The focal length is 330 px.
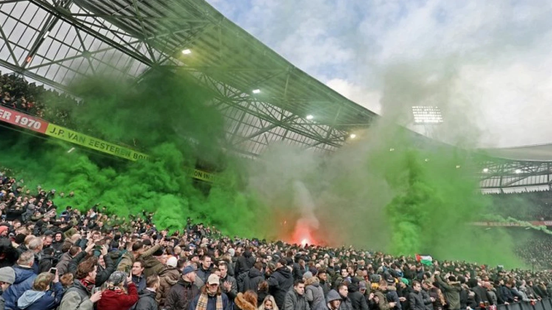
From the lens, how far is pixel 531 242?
35.5m

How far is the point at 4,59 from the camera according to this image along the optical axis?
730 inches

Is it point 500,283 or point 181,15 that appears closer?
point 500,283

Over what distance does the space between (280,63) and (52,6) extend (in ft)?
38.8

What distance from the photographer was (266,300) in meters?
3.85

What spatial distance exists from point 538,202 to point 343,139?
28.9 metres

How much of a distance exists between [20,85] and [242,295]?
65.4 ft

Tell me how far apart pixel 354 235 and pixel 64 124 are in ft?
68.5

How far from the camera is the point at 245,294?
3.72 m

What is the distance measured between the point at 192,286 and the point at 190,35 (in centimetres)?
1690

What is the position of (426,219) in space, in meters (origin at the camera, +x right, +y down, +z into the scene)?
(9.94, 4.30, 21.59)

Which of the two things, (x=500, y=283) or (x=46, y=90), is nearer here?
(x=500, y=283)

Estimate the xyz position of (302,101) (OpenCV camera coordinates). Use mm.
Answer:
(1887, -3734, 22941)

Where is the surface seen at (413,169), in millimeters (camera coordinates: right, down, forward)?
(9432, 1029, 22447)

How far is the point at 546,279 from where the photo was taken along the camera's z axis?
13463mm

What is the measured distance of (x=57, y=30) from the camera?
1935 cm

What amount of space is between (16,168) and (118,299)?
1777 cm

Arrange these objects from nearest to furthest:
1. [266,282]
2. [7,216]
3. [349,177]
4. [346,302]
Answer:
[266,282]
[346,302]
[7,216]
[349,177]

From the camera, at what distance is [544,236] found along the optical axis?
119 ft

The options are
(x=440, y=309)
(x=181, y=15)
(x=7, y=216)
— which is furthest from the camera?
(x=181, y=15)

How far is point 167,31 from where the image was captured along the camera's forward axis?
59.5 ft

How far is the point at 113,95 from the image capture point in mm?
20202

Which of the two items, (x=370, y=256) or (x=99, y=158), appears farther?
(x=99, y=158)
